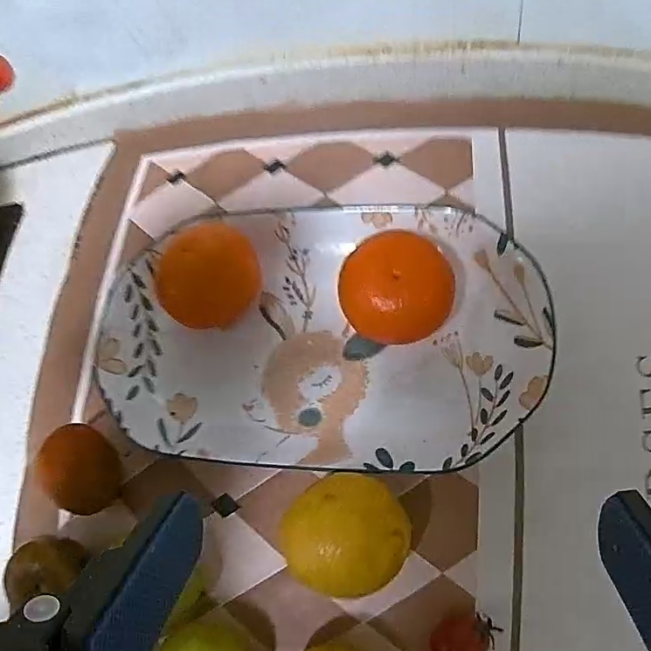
Input: For my lab report, what is the width of the small dark orange fruit seen at (394, 280)?
Options: 10.3 cm | 6.2 cm
Output: 6.2 cm
Input: Say how far the patterned oval plate seen at (287, 386) is from the yellow lemon seen at (346, 532).
Options: 6.2 cm | 10.8 cm | 3.6 cm
Output: 10.8 cm
Input: Find the distance between the small dark orange fruit seen at (394, 280) and the camera.
Options: 27.3 cm | 13.9 cm
Output: 27.3 cm
